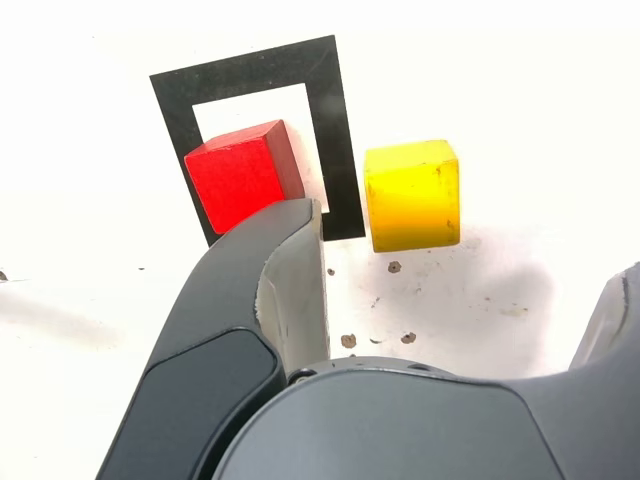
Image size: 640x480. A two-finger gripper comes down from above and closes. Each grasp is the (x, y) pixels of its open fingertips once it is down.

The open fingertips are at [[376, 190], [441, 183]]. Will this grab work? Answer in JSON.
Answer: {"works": false, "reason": "too_narrow"}

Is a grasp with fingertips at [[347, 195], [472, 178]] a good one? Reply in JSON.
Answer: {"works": true}

